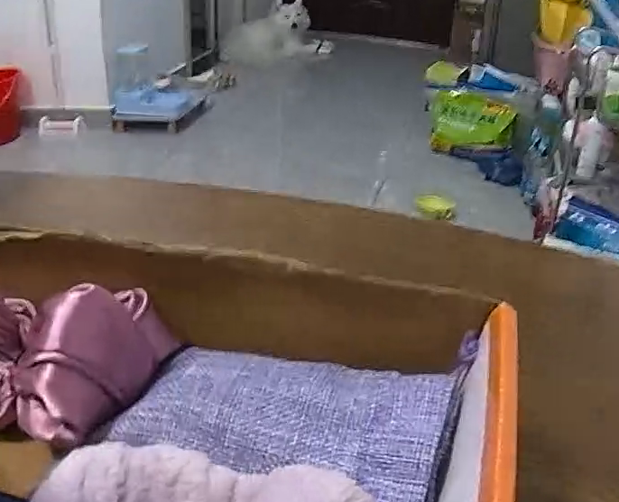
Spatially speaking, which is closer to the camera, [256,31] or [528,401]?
[528,401]

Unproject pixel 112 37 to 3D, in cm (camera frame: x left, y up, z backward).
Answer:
(80.8, 95.2, -269.8)

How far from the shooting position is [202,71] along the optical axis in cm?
350.4

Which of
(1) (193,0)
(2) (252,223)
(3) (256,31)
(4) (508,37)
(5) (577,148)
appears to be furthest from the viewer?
(3) (256,31)

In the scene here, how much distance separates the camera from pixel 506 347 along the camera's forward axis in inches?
7.79

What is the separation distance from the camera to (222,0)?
12.051 feet

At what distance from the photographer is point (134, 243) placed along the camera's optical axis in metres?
0.25

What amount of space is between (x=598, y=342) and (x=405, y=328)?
15.3cm

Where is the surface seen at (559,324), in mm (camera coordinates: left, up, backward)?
(-132, -34, -339)

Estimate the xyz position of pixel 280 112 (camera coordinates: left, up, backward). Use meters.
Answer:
(0.127, 0.639, -3.020)

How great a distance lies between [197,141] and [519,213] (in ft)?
4.18

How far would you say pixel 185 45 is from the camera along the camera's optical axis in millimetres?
3368

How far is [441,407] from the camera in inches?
8.54

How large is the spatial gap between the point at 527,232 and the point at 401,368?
201.1 centimetres

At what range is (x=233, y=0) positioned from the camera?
3812 mm

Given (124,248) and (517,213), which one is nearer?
(124,248)

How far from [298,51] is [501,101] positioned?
1.71 metres

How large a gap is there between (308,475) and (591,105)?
1809mm

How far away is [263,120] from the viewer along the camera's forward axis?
2.93 m

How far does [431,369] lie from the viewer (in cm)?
23.1

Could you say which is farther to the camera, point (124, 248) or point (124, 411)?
point (124, 248)

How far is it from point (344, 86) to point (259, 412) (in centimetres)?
333.5

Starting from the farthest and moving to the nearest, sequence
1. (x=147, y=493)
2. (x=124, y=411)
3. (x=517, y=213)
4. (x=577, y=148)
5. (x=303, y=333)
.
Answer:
(x=517, y=213), (x=577, y=148), (x=303, y=333), (x=124, y=411), (x=147, y=493)
